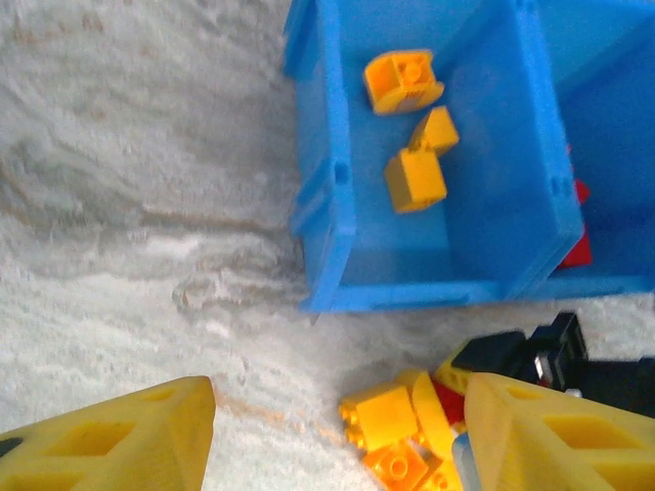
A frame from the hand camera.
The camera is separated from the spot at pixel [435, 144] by 32.5 centimeters.
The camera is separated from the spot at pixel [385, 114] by 35.1 centimeters.
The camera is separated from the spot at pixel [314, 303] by 24.2 centimeters.
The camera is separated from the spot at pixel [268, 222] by 30.3 centimeters.
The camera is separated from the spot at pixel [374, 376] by 30.3 centimeters.
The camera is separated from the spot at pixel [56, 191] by 26.2 centimeters.
